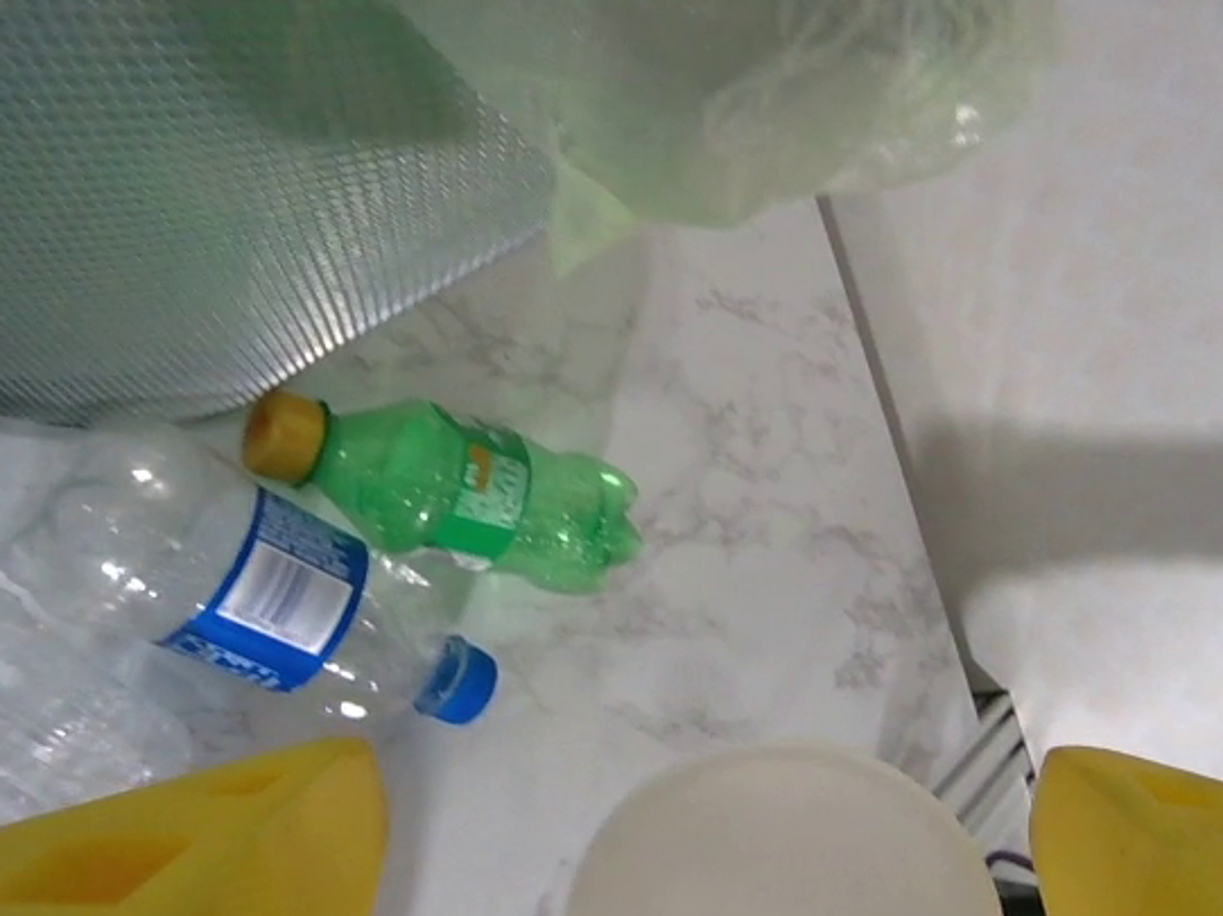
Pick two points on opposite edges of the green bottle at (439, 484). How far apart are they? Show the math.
True size ≈ 15.8 cm
Edge pixels: (246, 439), (636, 530)
Size in pixels = sqrt((636 - 246)^2 + (530 - 439)^2) = 400 px
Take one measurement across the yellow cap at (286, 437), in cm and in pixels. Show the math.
True size ≈ 2.4 cm
Edge pixels: (248, 426), (320, 447)
Size in pixels = sqrt((320 - 248)^2 + (447 - 426)^2) = 75 px
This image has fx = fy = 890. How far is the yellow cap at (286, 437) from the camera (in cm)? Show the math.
Depth = focal length * true size / size in pixels = 890 * 2.4 / 75 = 28.5 cm
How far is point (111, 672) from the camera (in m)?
0.278
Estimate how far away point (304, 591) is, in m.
0.272
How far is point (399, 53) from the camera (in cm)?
12.0
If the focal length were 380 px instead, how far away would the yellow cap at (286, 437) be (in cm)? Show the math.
Depth = focal length * true size / size in pixels = 380 * 2.4 / 75 = 12.2 cm
